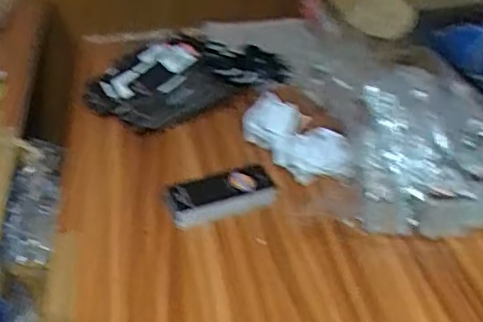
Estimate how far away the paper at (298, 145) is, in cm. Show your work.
Edge pixels: (247, 110), (347, 173)
Physical span ≈ 13.4 cm
Span in the image = √((347 − 247)² + (173 − 110)²) = 118 px
Focal length ≈ 580 px
Distance = focal length × physical span / span in the image = 580 × 13.4 / 118 = 65.9 cm
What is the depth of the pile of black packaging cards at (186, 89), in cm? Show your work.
Edge pixels: (97, 113), (260, 47)
Physical span ≈ 23.5 cm
Span in the image = √((260 − 97)² + (113 − 47)²) = 176 px
Distance = focal length × physical span / span in the image = 580 × 23.5 / 176 = 77.4 cm
